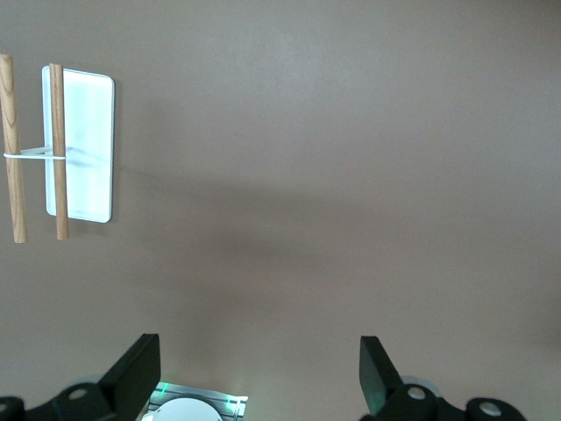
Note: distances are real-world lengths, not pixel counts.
1. How far is it from the spot at pixel 182,385 over to the spot at pixel 85,282? A rough figure will do. Don't use digits.
Twenty-eight centimetres
2. Are the camera and the spot at pixel 181,346 less than 30 centimetres apart?
No
3. When you look at this photo, can you tell me which of the two, the spot at pixel 182,385 or the spot at pixel 300,172, is positioned farther away from the camera that took it?
The spot at pixel 182,385
